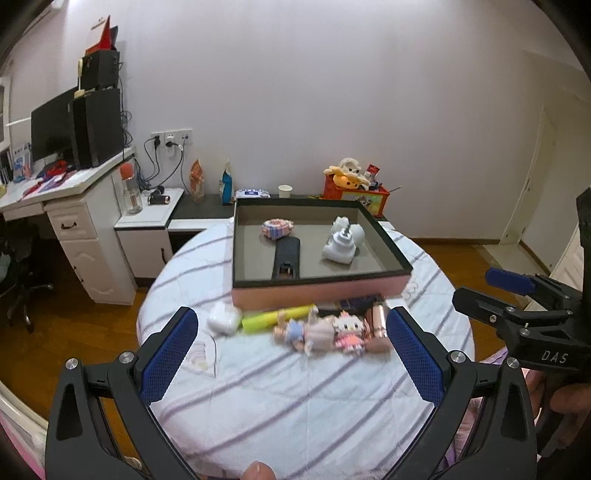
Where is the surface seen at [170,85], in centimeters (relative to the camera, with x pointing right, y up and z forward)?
(-62.7, 82.5, 85.8)

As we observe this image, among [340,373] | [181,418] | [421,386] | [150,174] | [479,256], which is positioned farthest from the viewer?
[479,256]

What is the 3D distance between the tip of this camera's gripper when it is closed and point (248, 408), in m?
0.167

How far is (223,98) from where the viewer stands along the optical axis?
38.34 inches

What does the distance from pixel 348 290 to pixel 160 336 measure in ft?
0.930

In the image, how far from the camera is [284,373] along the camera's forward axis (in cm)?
24.0

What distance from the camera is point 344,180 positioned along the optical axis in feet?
3.567

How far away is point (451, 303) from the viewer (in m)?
0.344

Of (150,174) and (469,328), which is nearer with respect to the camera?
(469,328)

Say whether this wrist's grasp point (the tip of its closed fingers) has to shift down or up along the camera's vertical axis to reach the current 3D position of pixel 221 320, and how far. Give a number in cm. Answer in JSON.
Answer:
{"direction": "down", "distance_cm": 6.5}

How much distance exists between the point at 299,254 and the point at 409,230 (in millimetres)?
1629

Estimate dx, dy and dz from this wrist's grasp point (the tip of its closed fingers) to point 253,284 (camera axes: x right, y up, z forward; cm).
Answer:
(-4.6, -1.9, 15.6)

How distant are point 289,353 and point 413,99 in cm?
152.8

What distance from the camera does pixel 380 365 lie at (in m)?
0.253

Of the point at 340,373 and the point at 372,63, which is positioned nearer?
the point at 340,373

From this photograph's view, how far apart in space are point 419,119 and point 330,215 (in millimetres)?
1240

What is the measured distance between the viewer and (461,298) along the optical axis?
0.397ft

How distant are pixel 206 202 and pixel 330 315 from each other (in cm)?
106.5

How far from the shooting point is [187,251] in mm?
397

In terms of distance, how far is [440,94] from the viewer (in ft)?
3.385

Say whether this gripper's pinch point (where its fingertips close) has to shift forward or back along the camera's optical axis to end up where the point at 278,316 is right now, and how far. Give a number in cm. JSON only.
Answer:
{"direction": "forward", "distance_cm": 13.9}

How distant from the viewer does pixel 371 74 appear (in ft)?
3.178

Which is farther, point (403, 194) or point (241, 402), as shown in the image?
point (403, 194)

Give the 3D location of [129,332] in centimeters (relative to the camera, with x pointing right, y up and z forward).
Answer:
(-82.8, -46.4, 89.5)

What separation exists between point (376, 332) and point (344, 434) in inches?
5.43

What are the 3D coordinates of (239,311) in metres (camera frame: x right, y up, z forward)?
(-0.068, -0.094, 0.296)

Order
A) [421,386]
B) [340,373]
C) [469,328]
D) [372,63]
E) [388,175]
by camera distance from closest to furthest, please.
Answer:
[421,386] → [340,373] → [469,328] → [372,63] → [388,175]
